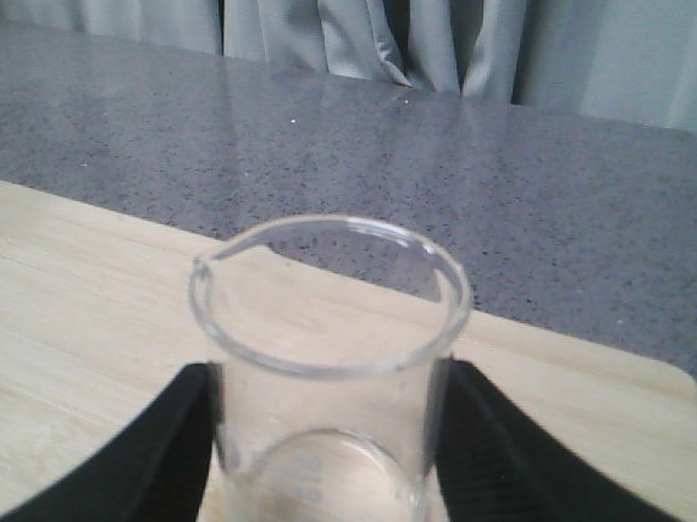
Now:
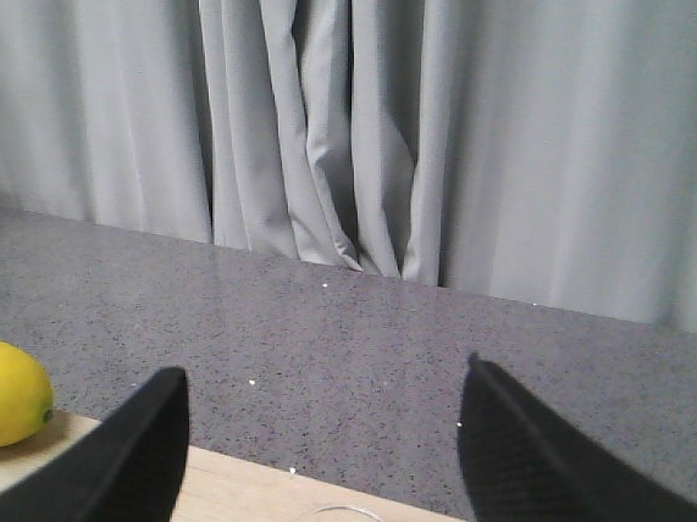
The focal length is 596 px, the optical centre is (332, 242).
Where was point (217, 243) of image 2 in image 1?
[228, 54]
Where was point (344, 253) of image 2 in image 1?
[388, 58]
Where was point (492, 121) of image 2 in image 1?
out of view
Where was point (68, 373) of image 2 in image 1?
[1, 151]
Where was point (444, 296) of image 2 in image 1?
[521, 112]
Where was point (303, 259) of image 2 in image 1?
[333, 72]
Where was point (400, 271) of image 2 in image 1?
[461, 85]
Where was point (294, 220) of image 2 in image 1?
[325, 18]
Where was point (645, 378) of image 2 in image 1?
out of view
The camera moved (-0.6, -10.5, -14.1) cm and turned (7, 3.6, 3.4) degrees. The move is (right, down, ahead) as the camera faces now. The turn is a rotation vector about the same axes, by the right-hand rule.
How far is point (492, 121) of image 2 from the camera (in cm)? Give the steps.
In image 1: out of view, so can't triangulate
Depth by eye: about 59.1 cm
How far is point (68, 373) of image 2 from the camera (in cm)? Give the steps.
In image 1: (1, 151)
Lens distortion: small
Corrected for the turn = (1, 151) rotated by (-7, -3.6, -3.4) degrees = (-49, 244)
Parallax in y = 244 - 373 = -129 px
Pixels from centre = 244 - 242 = 2 px
Depth = (focal length * move down - pixels from centre * move ahead) / parallax = (596 * (-10.5) - 2 * (-14.1)) / (-129) = (-6258 - (-28.2)) / (-129) = -6229.8 / (-129) = 48.3 cm
